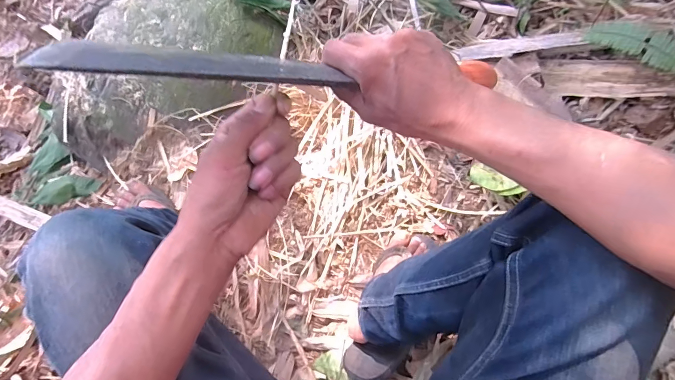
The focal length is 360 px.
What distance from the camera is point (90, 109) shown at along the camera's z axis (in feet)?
2.44

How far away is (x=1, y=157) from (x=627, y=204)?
150.6 centimetres

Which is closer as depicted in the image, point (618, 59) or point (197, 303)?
point (197, 303)

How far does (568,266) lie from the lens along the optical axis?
0.27m

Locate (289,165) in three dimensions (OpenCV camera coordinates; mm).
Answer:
(-36, -18, 267)

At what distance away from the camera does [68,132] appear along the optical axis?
0.76 meters

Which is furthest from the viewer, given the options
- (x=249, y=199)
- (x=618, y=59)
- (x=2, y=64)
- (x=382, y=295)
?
(x=2, y=64)

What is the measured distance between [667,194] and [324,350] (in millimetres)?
536

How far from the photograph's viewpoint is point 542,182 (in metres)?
0.24

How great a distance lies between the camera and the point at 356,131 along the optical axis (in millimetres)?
750

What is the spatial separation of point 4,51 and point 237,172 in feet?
6.01

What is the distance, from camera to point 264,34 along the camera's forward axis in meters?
0.80

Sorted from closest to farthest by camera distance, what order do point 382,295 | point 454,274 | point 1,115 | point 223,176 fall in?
point 223,176
point 454,274
point 382,295
point 1,115

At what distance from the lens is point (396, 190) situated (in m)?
0.71

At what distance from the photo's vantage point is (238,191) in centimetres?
24.2

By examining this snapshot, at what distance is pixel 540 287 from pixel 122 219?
35.3 centimetres

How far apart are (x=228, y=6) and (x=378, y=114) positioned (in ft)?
2.21

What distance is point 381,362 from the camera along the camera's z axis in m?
0.56

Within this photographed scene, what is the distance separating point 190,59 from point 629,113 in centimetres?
83.6

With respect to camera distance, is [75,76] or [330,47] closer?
[330,47]

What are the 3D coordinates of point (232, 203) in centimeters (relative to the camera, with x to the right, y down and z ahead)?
(-7.0, 0.9, 24.0)

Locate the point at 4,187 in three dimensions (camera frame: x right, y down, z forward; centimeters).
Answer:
(-92.4, -0.8, 98.8)

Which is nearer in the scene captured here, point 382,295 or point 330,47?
point 330,47
